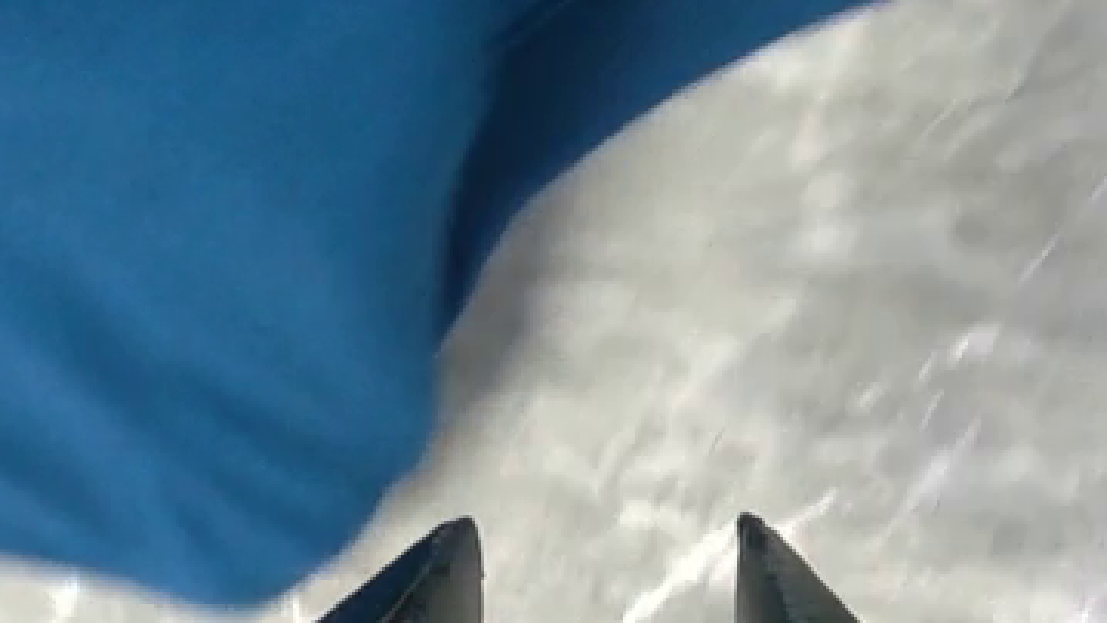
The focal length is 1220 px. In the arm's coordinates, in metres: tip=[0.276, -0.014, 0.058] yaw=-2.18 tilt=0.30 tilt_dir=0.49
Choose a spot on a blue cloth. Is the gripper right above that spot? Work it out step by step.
Blue cloth: at (124, 35)
Spot straight below the gripper: (700, 312)
Offset right in the image ≈ -0.063 m
Offset up in the image ≈ 0.051 m
Image right, in the arm's axes = (cos(yaw), sin(yaw)) = (cos(-2.18), sin(-2.18)) = (-0.572, -0.820)
Image up, in the arm's axes = (-sin(yaw), cos(yaw)) = (0.820, -0.572)
Move = offset right × image right + offset up × image up = -0.063 × (-0.572, -0.820) + 0.051 × (0.820, -0.572) = (0.078, 0.022) m
Goal = tip + move = (0.276, -0.014) + (0.078, 0.022) = (0.354, 0.008) m
Length of the move = √(0.078² + 0.022²) = 0.081 m
Lined up (within 0.02 m)? 0.081 ≥ 0.02, so no
